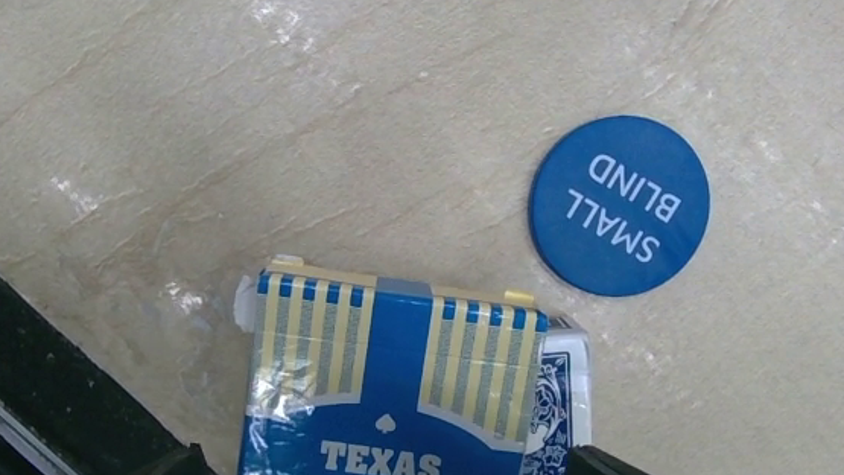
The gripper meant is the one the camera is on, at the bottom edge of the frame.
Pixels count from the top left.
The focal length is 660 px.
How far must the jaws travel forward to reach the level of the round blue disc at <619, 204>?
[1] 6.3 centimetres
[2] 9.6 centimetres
1
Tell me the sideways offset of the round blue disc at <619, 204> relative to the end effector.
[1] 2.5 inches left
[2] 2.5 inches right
2
